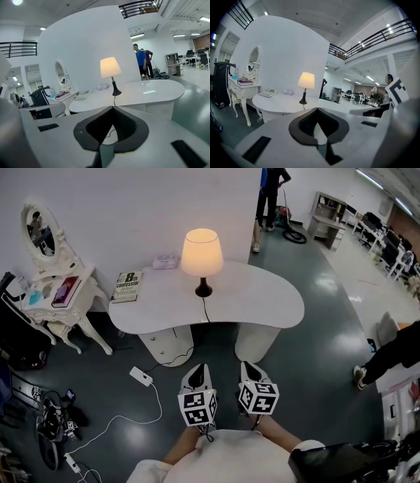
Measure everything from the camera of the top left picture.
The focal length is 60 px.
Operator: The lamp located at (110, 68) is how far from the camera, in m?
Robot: About 0.510 metres.
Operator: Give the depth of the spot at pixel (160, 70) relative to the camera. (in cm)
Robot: Around 256.9 centimetres.
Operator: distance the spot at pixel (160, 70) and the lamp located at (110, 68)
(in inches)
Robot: Estimated: 145.2 inches.
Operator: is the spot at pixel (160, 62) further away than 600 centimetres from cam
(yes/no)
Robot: no
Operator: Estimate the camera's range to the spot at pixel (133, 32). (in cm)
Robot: The camera is 230.3 centimetres from the spot at pixel (133, 32).
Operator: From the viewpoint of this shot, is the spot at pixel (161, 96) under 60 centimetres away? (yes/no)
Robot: yes
